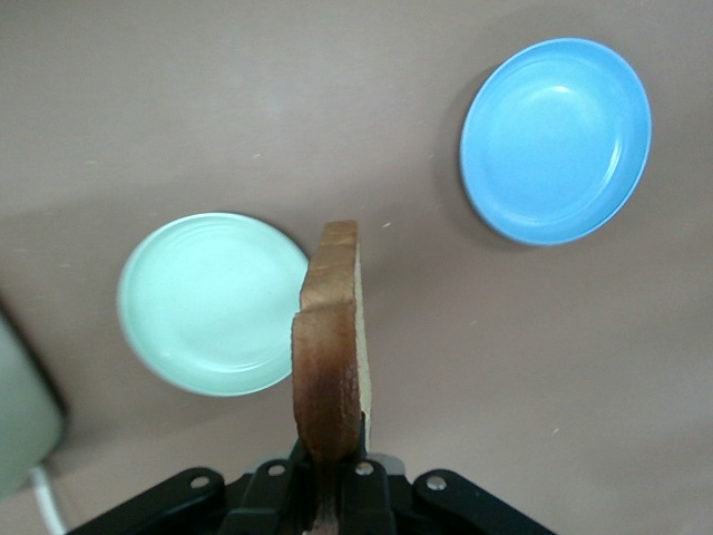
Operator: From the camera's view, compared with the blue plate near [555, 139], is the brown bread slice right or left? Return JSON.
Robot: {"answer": "left"}
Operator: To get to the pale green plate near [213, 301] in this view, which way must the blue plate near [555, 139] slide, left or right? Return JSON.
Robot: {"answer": "left"}
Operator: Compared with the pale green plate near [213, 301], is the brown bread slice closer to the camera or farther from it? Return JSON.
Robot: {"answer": "closer"}
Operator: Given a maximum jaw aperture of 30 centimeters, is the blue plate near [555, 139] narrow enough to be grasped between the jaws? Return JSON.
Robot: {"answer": true}
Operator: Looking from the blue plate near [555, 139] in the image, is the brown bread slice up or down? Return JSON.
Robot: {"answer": "down"}
